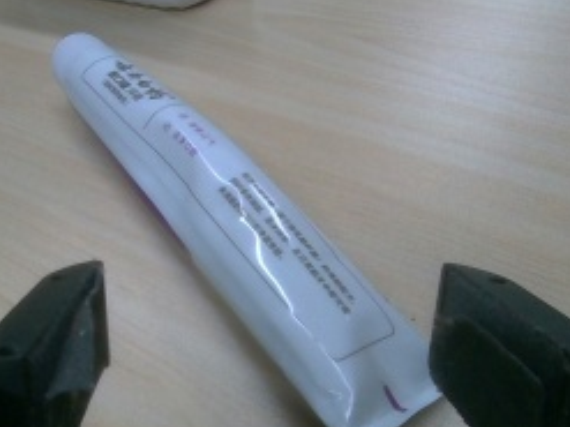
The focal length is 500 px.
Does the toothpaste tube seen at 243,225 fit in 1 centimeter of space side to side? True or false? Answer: false
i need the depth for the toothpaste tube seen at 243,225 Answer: Depth: 0.136 meters.
